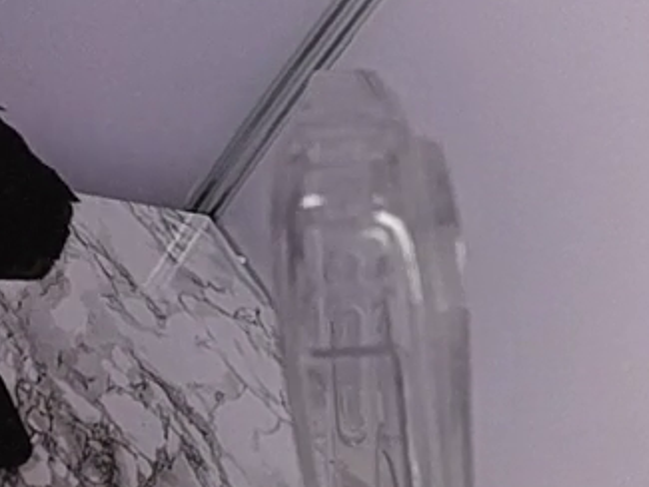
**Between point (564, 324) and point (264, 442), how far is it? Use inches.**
About 10.8 in.

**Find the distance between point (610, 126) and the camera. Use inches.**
That's 22.3 in.

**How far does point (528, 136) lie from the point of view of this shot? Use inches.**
Roughly 24.1 in.

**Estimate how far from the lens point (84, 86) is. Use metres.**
0.623 m or so.

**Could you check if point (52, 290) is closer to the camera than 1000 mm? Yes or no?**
Yes

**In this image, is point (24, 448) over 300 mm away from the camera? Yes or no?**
Yes

